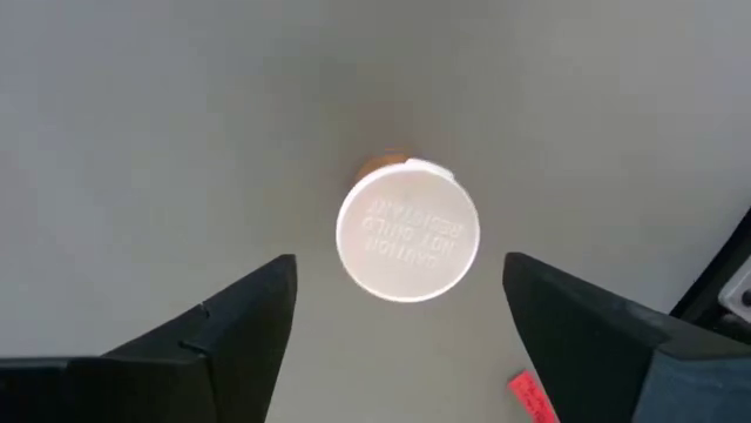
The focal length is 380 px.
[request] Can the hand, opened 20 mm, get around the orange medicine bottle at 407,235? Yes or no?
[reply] no
